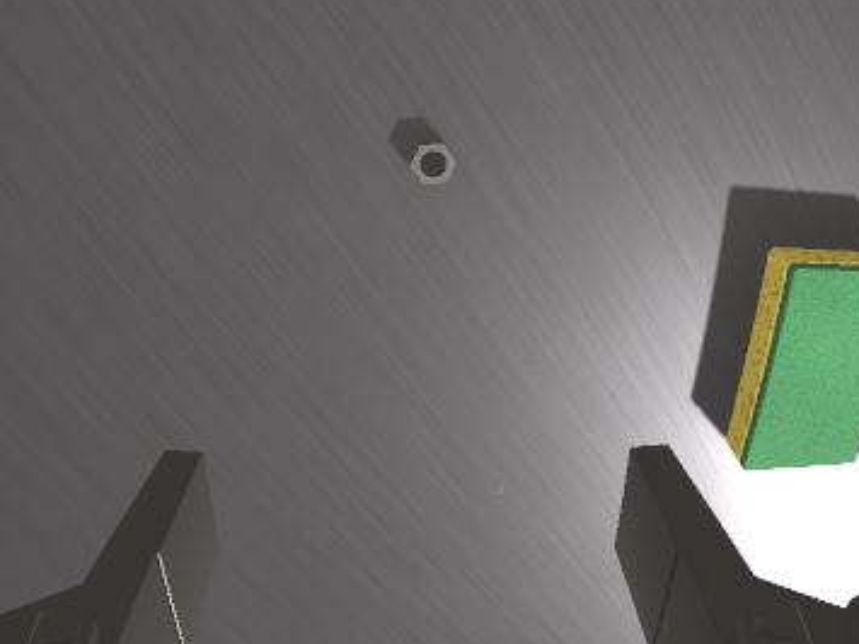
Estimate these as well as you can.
**Question:** What is the two-direction offset between the gripper axis and the nut at x=434, y=175 (cm)? Leave out the unit. Use signs: + is right and down.
**Answer:** +0.8, -0.6

**Question:** how far is the hand from the sponge at x=816, y=357 at the finger tips
(Unit: cm) Leave out the unit.
**Answer:** 26.8

**Question:** What's the horizontal offset of point x=458, y=429 from the tool tip in this view (cm)? Leave out the unit. Positive means right.
**Answer:** +2.2

**Question:** Point x=627, y=308, left of the hand or right of it?
**Answer:** right

